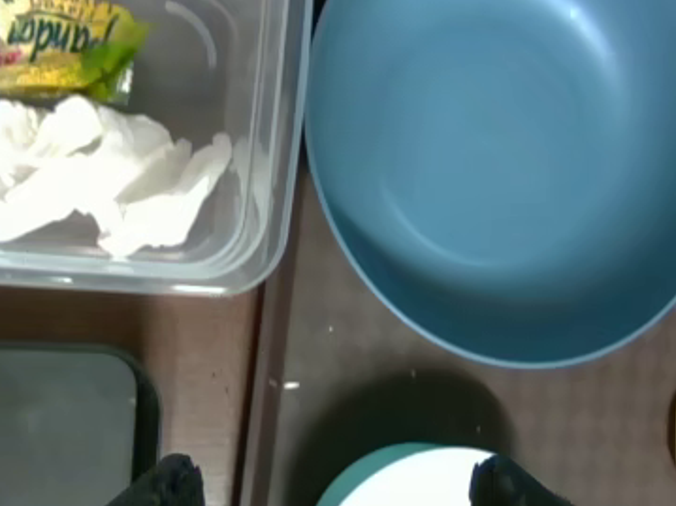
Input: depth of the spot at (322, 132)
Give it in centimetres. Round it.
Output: about 25 cm
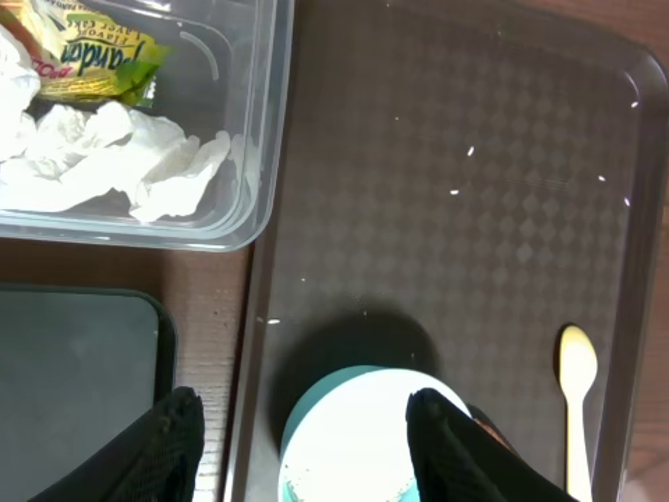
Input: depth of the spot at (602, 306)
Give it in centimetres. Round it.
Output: about 36 cm
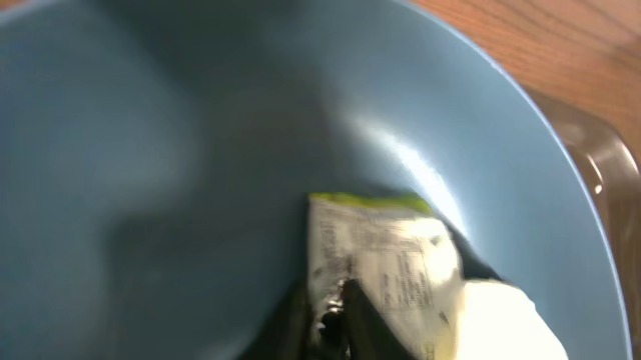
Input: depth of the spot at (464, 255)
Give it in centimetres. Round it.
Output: about 14 cm
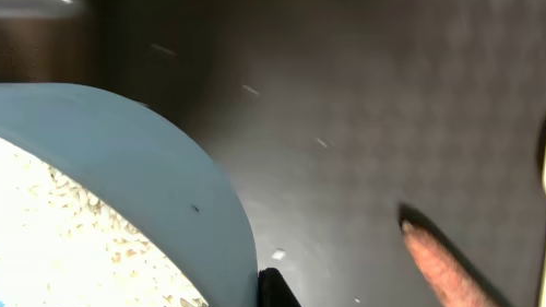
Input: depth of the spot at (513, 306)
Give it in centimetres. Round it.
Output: about 22 cm
